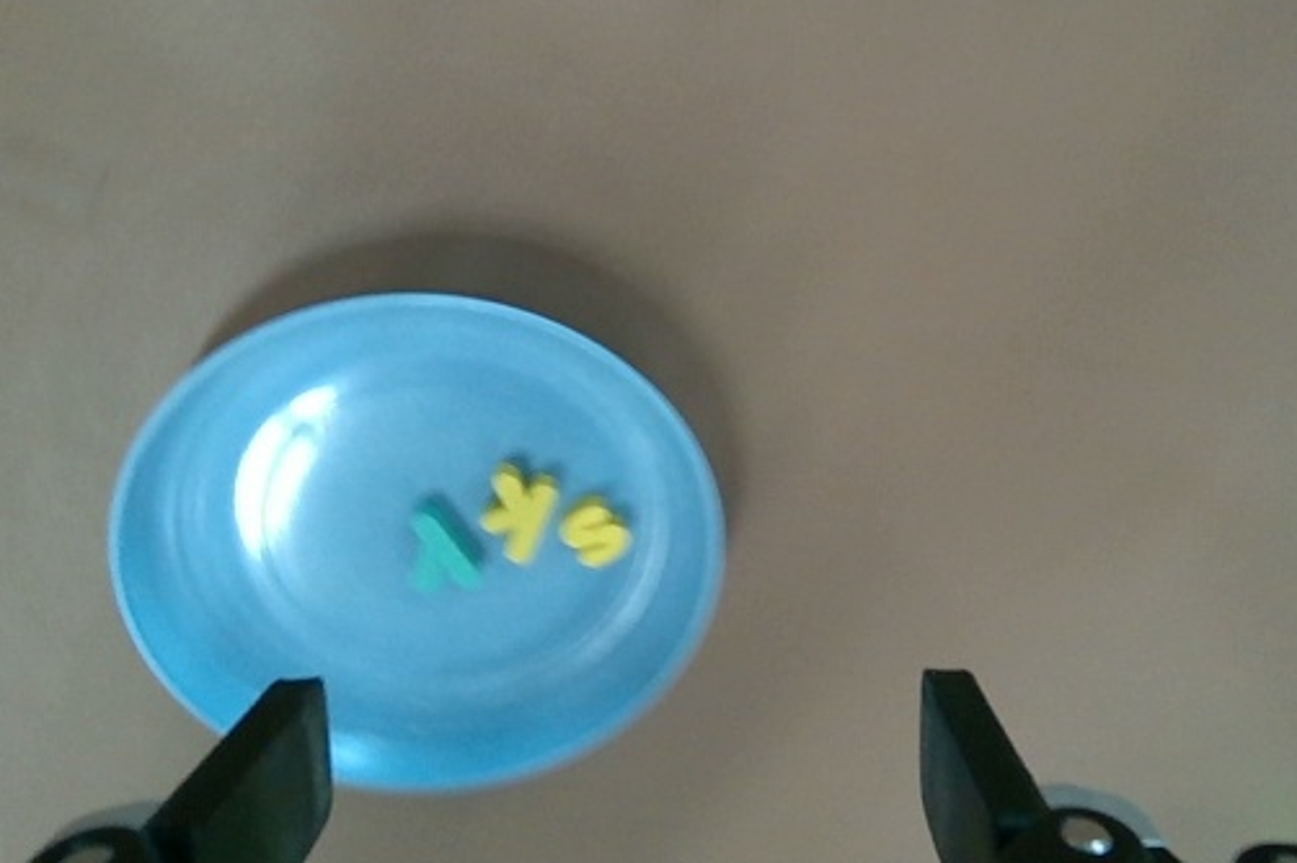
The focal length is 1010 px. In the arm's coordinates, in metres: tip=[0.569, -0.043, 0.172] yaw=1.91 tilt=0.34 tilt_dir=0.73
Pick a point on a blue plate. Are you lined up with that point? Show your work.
Blue plate: pixel (422, 502)
Going straight down, the gripper lands at: (584, 288)
Offset right in the image ≈ -0.060 m
Offset up in the image ≈ -0.071 m
Image right, in the arm's axes = (cos(yaw), sin(yaw)) = (cos(1.91), sin(1.91)) = (-0.333, 0.943)
Image up, in the arm's axes = (-sin(yaw), cos(yaw)) = (-0.943, -0.333)
Move = offset right × image right + offset up × image up = -0.060 × (-0.333, 0.943) + (-0.071) × (-0.943, -0.333) = (0.087, -0.033) m
New position = tip + move = (0.569, -0.043) + (0.087, -0.033) = (0.656, -0.076) m
Distance to move = √(0.087² + (-0.033)²) = 0.093 m
Lined up (within 0.02 m)? 0.093 ≥ 0.02, so no
